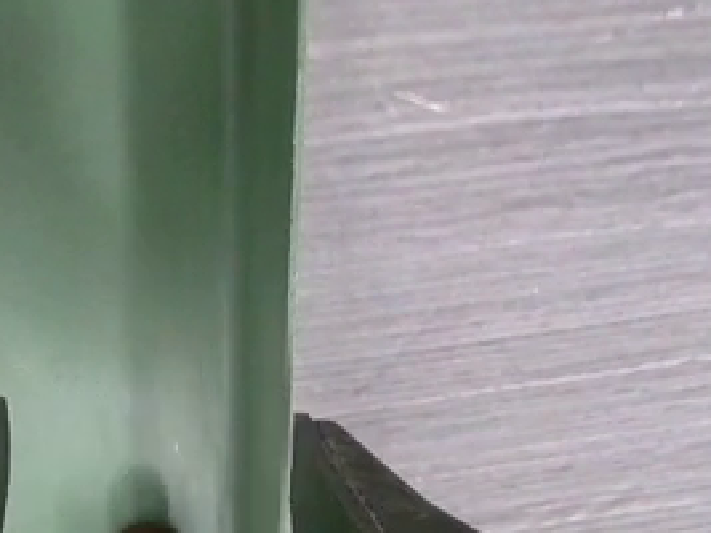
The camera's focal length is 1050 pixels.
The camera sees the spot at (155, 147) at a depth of 21.4cm.
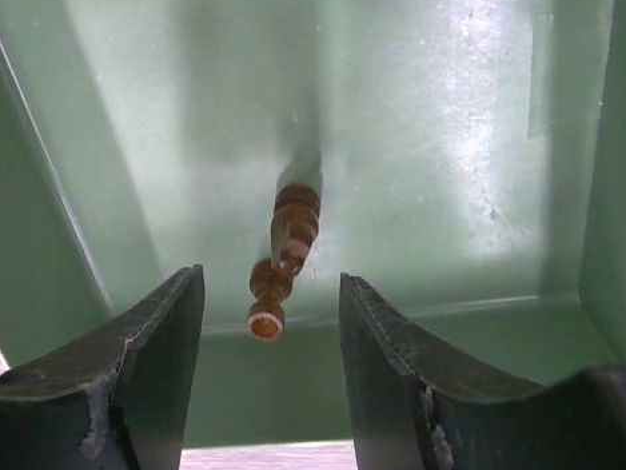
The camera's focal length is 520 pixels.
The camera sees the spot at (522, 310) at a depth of 20.9cm.
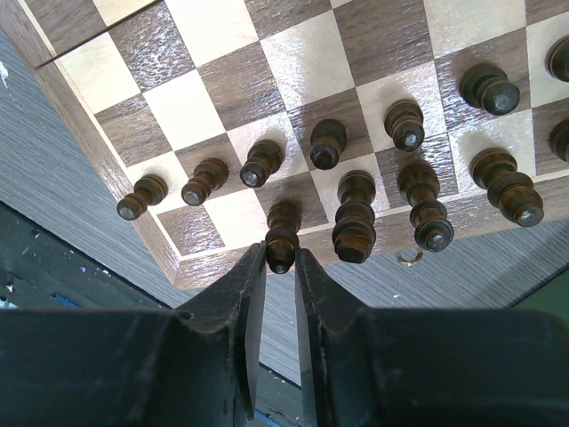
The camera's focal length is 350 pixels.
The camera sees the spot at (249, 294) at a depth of 9.3cm.
